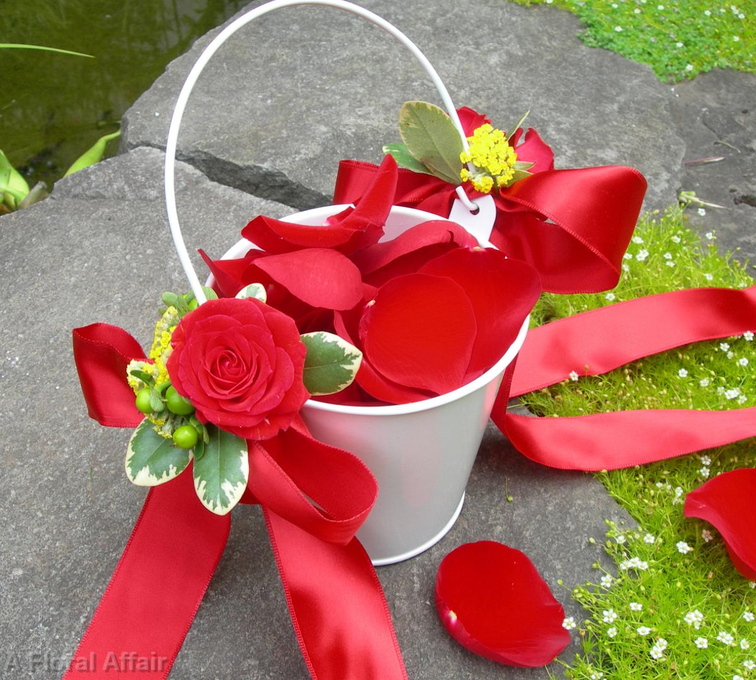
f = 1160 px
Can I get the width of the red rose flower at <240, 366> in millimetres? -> 47
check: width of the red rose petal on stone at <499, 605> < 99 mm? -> yep
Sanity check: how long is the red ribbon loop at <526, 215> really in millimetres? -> 120
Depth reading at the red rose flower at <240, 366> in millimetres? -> 372
